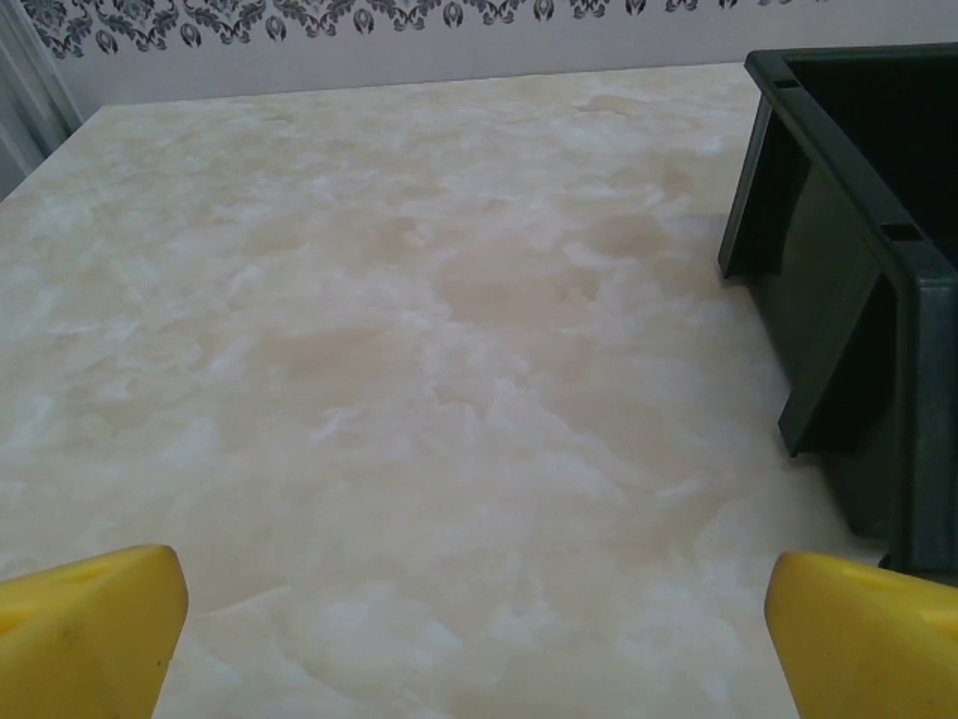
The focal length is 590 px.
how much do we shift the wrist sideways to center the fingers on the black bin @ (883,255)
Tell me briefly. From here, 90 millimetres to the right.
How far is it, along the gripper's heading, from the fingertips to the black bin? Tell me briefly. Approximately 57 millimetres.
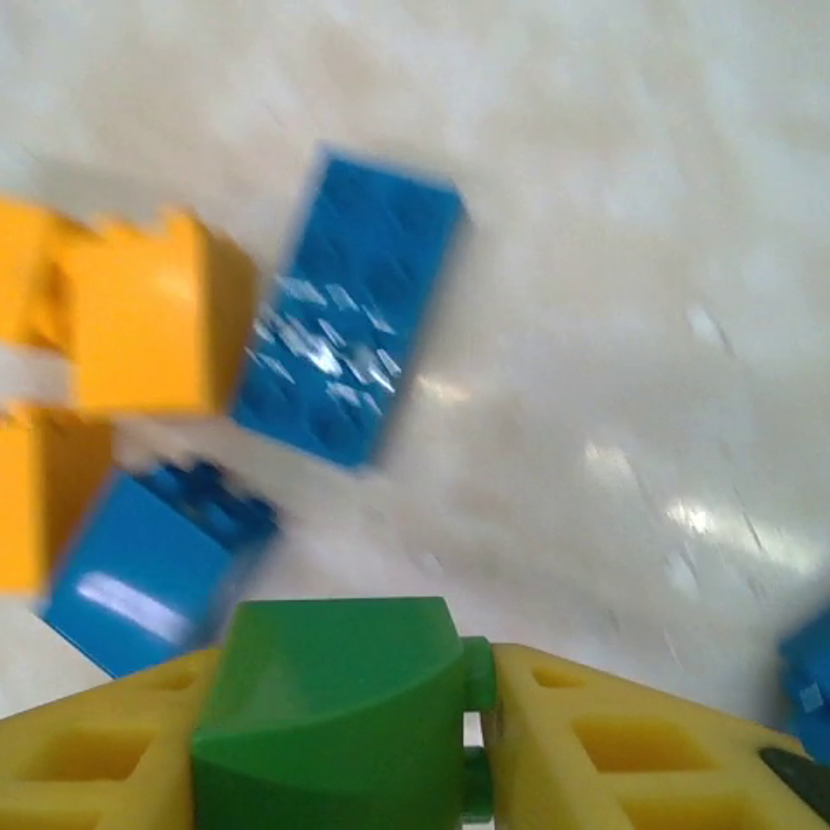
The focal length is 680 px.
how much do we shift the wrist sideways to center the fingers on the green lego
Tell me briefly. From here, 4 millimetres to the left.
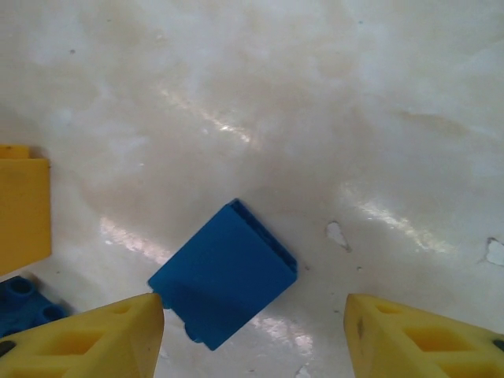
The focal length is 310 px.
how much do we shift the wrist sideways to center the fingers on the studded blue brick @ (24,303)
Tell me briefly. From here, 85 millimetres to the left.
